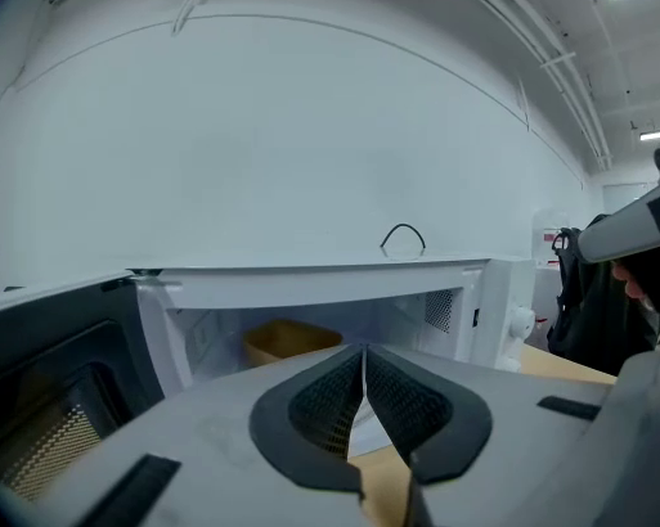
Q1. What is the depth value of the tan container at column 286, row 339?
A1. around 362 mm

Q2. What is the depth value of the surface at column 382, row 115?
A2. around 676 mm

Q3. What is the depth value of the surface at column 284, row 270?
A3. around 142 mm

